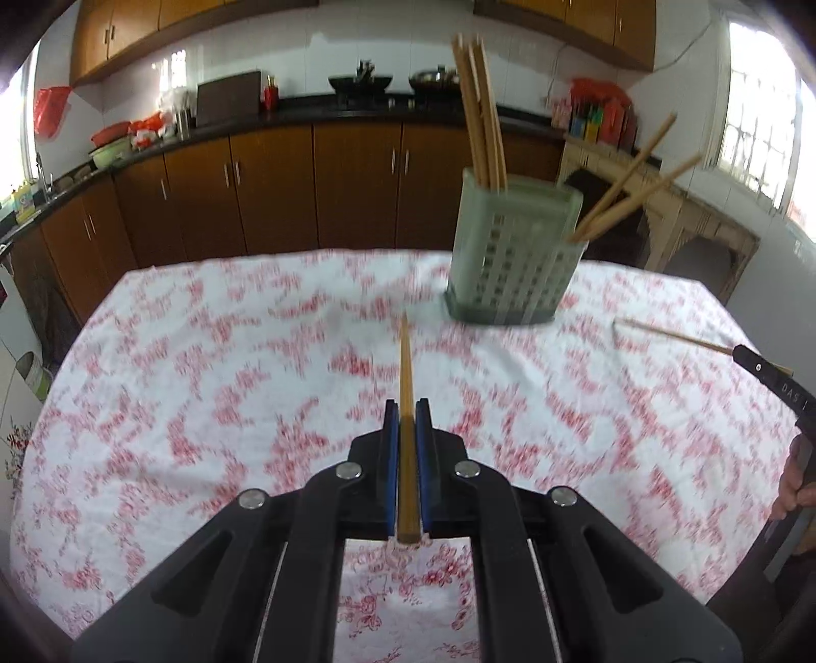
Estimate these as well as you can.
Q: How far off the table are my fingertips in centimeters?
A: 9.4 centimeters
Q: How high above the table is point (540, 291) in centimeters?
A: 4.6 centimeters
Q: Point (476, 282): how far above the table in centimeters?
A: 5.1 centimeters
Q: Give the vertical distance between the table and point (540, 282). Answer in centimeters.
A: 5.9 centimeters
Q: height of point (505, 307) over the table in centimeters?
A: 2.5 centimeters
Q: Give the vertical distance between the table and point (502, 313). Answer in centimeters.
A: 1.6 centimeters
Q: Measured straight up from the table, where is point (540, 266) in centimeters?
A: 7.7 centimeters
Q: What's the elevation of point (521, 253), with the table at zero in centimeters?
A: 8.9 centimeters
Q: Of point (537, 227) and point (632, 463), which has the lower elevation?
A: point (632, 463)
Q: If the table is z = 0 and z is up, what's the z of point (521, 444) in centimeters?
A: 0.0 centimeters
